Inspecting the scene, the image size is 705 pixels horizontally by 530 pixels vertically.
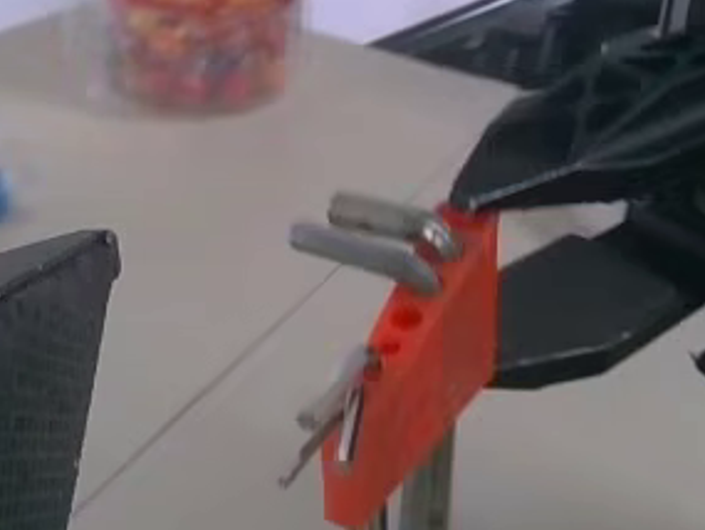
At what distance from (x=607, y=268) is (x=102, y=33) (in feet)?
1.771

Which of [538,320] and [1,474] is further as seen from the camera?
[538,320]

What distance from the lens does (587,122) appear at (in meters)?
0.153

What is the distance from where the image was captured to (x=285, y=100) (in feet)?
2.370

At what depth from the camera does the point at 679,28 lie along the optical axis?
182 millimetres

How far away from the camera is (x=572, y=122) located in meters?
0.153

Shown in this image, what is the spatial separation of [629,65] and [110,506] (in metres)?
0.285

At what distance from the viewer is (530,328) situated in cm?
17.0

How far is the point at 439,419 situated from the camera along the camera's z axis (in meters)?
0.144

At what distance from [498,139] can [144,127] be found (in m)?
0.536

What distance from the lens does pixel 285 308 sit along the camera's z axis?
0.497 metres

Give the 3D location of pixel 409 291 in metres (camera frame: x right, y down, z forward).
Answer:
(0.008, 0.003, 0.138)

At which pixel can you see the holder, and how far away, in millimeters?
[419,362], 134 millimeters

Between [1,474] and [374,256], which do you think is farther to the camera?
[374,256]

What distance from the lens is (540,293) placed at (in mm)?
179

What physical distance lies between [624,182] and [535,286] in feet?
0.108

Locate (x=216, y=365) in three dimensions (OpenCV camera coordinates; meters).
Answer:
(-0.062, 0.045, 0.454)
